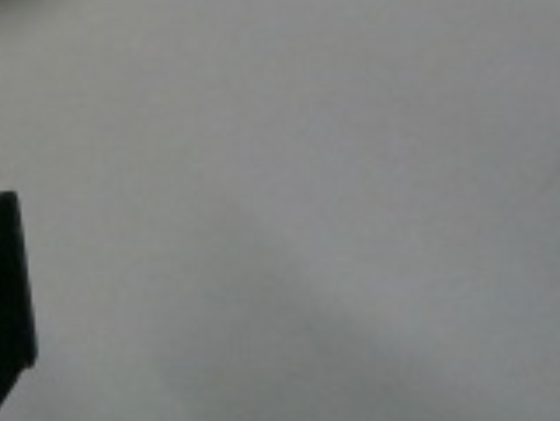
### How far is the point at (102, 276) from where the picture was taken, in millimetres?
Approx. 133 mm

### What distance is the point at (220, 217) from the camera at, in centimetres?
Approx. 13 cm

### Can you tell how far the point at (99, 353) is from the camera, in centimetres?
Approx. 13 cm

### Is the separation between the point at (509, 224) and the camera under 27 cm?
Yep

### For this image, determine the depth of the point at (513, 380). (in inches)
Approx. 4 in

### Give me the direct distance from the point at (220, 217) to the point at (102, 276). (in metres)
Approx. 0.02 m

